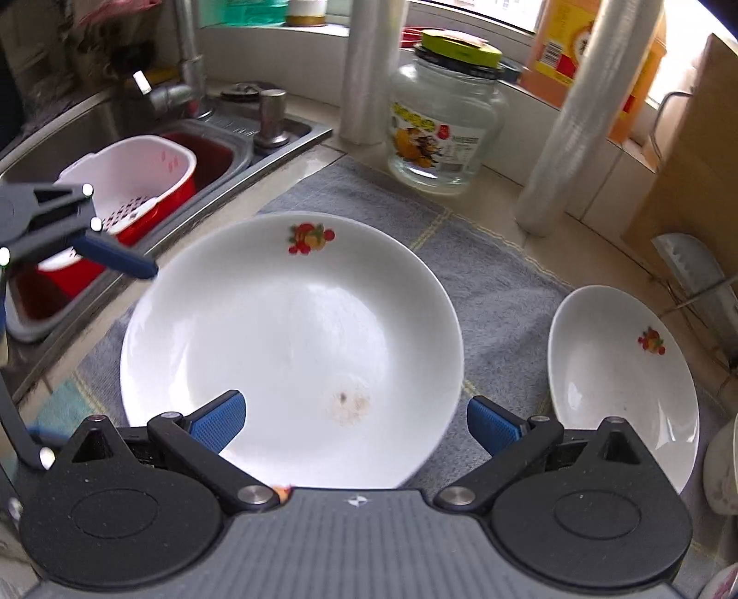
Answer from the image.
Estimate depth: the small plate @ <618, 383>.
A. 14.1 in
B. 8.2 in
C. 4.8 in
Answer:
B. 8.2 in
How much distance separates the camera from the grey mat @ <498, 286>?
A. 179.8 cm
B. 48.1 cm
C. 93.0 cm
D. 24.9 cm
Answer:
D. 24.9 cm
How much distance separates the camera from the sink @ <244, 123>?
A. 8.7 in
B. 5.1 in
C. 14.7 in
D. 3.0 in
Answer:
C. 14.7 in
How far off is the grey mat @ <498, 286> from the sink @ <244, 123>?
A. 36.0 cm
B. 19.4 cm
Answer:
A. 36.0 cm
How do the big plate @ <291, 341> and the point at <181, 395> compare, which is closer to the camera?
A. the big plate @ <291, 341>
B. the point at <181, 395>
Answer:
B. the point at <181, 395>
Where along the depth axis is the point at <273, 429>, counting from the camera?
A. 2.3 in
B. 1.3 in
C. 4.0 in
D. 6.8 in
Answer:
D. 6.8 in
